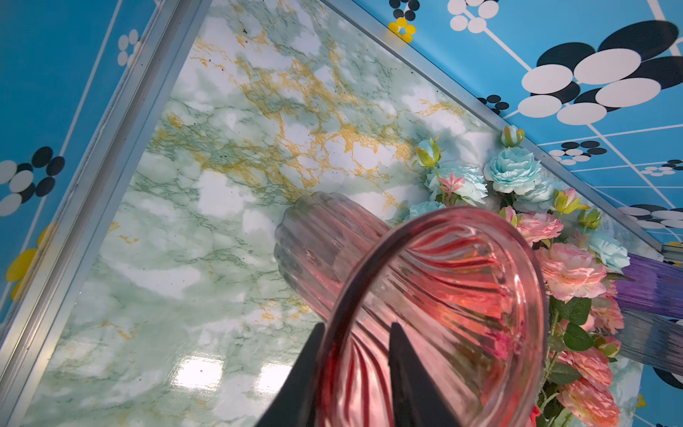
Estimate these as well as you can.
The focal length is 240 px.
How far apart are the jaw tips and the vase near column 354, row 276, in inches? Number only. 1.5
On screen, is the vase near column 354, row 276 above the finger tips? yes
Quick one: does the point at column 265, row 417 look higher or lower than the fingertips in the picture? lower
